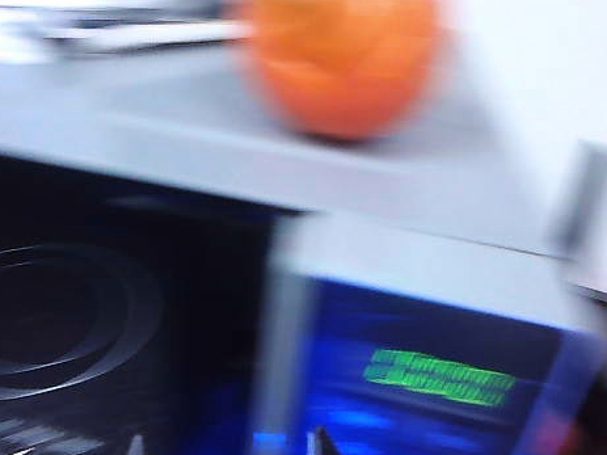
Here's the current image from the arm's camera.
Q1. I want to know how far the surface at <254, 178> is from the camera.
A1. It's roughly 19.1 cm from the lens.

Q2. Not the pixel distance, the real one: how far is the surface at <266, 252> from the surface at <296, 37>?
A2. It's about 7.4 cm.

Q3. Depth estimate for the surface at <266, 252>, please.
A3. It's about 20.0 cm away.

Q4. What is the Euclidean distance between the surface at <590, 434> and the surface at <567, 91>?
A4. Around 30.4 cm, point to point.

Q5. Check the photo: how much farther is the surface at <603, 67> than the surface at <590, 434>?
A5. Depth difference is 14.5 cm.

